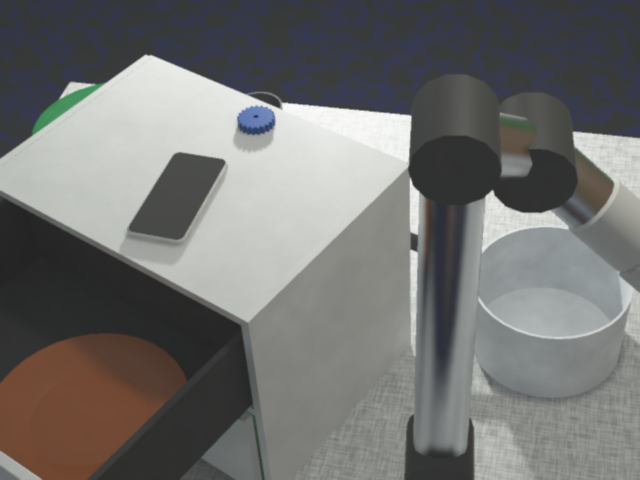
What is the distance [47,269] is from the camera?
146.1 centimetres

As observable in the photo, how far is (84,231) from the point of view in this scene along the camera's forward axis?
129.1 cm

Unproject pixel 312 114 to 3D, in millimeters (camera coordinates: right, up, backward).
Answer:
(-12, 208, -1931)

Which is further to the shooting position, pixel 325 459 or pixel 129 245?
pixel 325 459

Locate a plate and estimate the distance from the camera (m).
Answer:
[82,402], 1.297 m

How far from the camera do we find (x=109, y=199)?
4.357 feet

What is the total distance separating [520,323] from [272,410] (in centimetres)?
42.5

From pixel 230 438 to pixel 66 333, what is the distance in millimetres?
233

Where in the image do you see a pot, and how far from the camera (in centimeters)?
(551, 303), 158.7 centimeters

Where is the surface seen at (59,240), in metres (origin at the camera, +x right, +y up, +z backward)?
(-0.317, -0.001, -1.420)

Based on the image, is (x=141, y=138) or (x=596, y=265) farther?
(x=596, y=265)

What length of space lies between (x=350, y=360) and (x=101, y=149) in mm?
393

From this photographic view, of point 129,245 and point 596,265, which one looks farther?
point 596,265

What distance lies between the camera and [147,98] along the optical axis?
1465 mm

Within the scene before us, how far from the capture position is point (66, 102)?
6.432 ft

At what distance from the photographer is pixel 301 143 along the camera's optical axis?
1382 millimetres

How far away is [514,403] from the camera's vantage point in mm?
1472

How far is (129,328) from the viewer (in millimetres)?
1380

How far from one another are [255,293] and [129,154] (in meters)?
0.287
